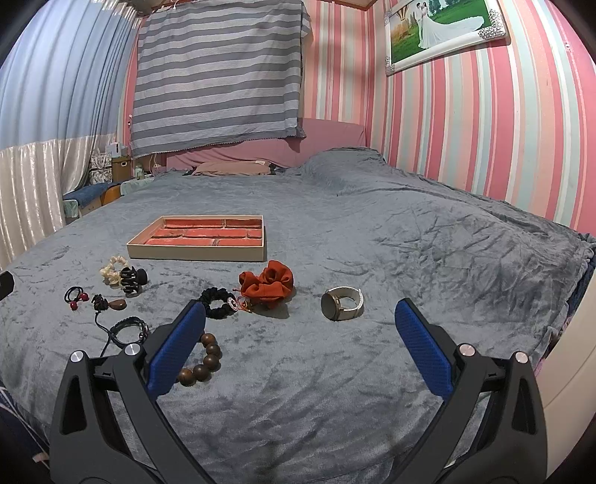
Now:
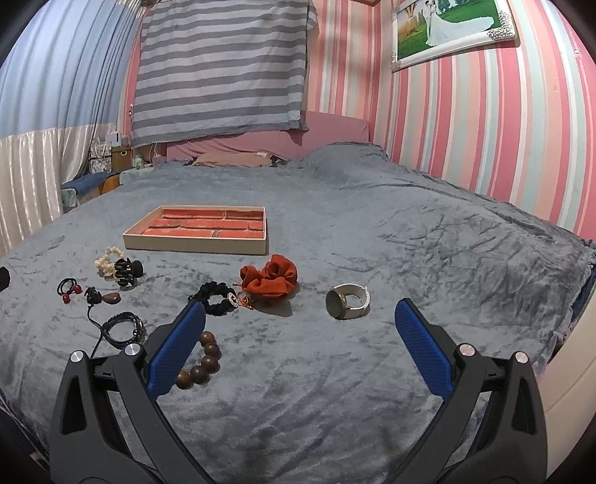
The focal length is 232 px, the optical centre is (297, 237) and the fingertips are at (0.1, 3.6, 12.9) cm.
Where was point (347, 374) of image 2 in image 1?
[340, 371]
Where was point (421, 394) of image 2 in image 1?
[412, 390]
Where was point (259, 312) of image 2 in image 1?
[257, 315]
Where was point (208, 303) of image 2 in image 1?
[210, 307]
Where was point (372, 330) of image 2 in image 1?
[365, 329]
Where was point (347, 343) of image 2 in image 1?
[341, 342]
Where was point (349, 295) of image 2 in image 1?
[344, 298]
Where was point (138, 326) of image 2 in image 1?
[144, 329]
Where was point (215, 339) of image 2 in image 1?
[216, 340]
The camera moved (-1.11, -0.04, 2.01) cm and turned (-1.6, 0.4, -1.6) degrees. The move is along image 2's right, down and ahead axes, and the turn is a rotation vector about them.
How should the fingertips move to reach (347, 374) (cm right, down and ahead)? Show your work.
Match in image 1: (340, 371)
Lens distortion: too large to triangulate
Depth ≈ 22.2 cm
Right of the camera ≈ 5.6 cm
Down from the camera ≈ 15.5 cm
From the fingertips = (right, down, depth) - fingertips = (5.6, 15.5, 22.2) - (0.1, 3.6, 12.9) = (5.5, 11.9, 9.3) cm
If I closed now, would that point be between the fingertips? no
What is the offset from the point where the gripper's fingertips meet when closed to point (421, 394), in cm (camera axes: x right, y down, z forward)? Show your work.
Match in image 1: (412, 390)
Lens distortion: too large to triangulate
Depth ≈ 18.4 cm
Right of the camera ≈ 13.7 cm
Down from the camera ≈ 17.5 cm
From the fingertips = (right, down, depth) - fingertips = (13.7, 17.5, 18.4) - (0.1, 3.6, 12.9) = (13.6, 13.9, 5.5) cm
If I closed now, would that point be between the fingertips? no
